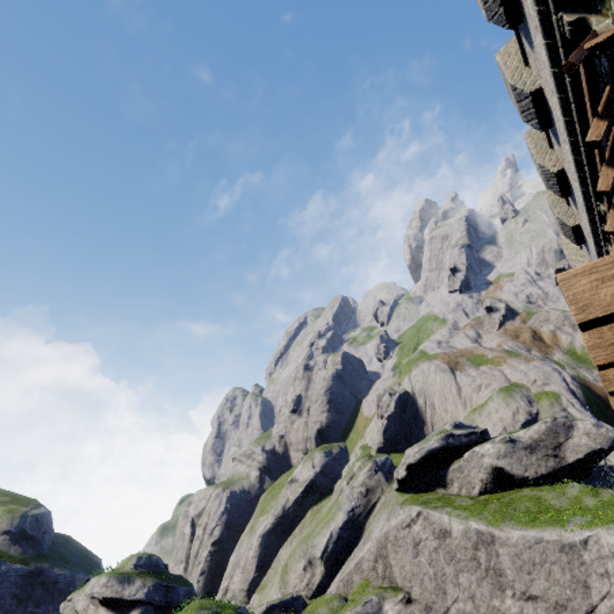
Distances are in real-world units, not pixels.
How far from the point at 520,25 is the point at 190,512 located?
7730 cm

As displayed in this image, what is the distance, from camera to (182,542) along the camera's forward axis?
7094cm

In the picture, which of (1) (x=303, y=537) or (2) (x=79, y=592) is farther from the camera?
(1) (x=303, y=537)

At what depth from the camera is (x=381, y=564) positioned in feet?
125

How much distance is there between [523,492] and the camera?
3488 centimetres

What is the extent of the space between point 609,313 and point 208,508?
7725 cm

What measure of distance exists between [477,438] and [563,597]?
52.9ft

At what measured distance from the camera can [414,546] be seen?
115 ft

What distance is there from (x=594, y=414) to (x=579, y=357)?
16.4 m

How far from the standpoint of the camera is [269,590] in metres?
49.4

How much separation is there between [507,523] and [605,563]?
692 centimetres

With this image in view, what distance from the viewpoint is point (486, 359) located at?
6704cm

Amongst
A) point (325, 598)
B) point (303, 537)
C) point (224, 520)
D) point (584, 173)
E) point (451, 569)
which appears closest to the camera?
point (584, 173)

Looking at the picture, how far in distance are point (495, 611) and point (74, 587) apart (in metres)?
47.0

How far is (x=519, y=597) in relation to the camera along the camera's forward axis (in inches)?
1083

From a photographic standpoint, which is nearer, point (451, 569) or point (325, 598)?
point (451, 569)

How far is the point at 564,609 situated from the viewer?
25380mm

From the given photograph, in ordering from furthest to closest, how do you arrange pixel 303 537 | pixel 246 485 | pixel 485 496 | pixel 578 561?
pixel 246 485 > pixel 303 537 > pixel 485 496 > pixel 578 561

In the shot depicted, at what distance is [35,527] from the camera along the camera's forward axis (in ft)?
186

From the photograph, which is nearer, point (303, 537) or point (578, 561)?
point (578, 561)

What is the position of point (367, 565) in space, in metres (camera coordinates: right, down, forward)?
(5.61, 22.60, 39.47)

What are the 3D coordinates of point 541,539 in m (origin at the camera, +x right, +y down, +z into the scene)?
(14.92, 14.59, 27.17)

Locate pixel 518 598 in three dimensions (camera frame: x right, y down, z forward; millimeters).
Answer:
(13506, 18295, 27593)
